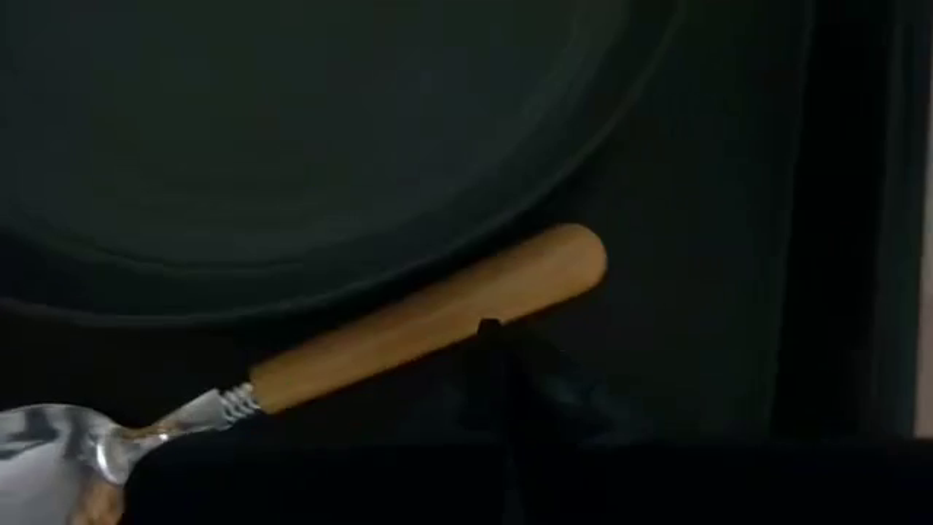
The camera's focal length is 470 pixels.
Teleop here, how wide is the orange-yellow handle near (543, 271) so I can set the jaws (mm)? 15mm
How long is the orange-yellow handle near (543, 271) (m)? 0.097m
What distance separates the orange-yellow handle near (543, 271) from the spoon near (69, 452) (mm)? 130mm
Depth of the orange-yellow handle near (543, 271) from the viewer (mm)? 122mm
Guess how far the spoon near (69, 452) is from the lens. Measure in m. 0.120m
